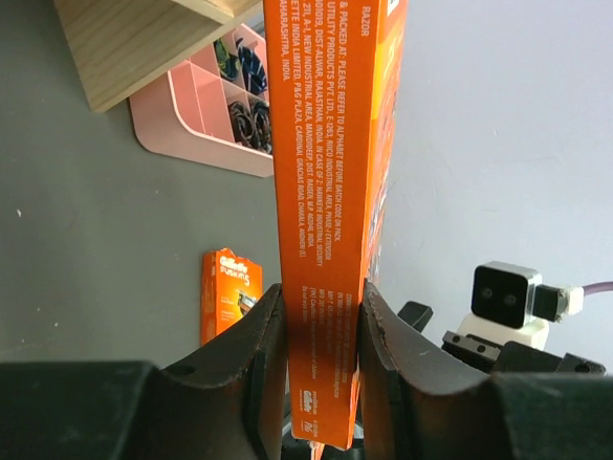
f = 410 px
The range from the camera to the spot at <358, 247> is 104 mm.
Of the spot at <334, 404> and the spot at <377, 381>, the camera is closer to the spot at <377, 381>.
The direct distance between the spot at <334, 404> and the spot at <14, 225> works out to 362 mm.
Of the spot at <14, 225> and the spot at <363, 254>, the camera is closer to the spot at <363, 254>.
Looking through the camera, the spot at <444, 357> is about 79 mm away.
